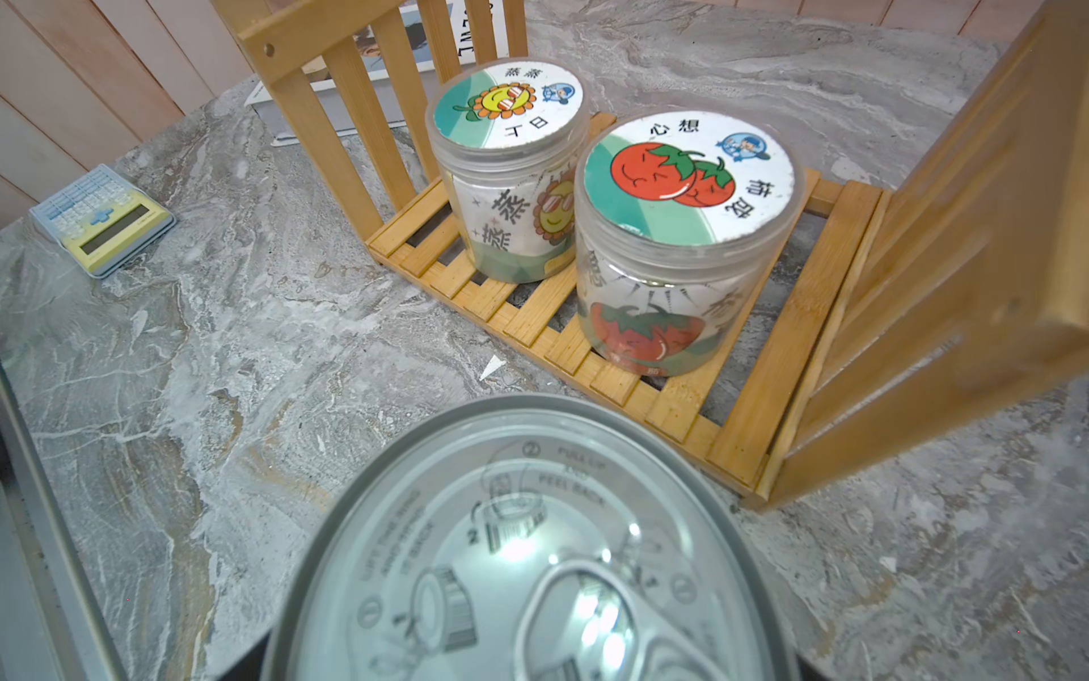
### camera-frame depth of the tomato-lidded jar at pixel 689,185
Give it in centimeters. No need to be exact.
14 cm.

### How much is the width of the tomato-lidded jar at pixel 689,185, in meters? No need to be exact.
0.08 m.

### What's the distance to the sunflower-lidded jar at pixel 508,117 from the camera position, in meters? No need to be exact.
0.18 m.

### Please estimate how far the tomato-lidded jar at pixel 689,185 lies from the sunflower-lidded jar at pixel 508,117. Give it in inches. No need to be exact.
4 in.

